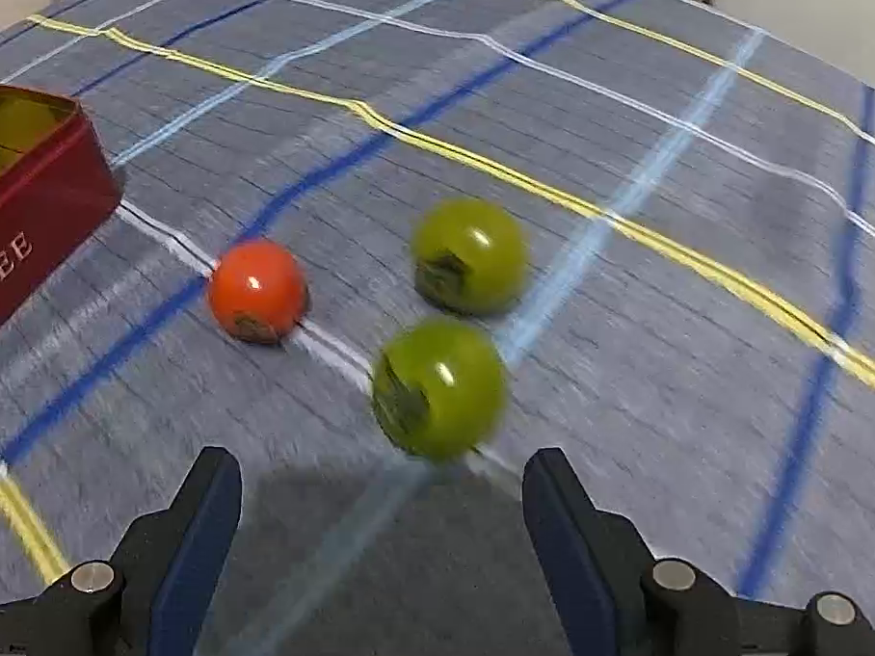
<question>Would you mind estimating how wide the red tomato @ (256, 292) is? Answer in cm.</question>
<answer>Approximately 3.2 cm.</answer>
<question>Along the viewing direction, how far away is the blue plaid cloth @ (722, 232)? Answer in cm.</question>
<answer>Approximately 21.5 cm.</answer>
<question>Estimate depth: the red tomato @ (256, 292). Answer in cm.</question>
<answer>Approximately 17.7 cm.</answer>
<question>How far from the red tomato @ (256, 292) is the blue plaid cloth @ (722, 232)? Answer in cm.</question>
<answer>Approximately 18.5 cm.</answer>
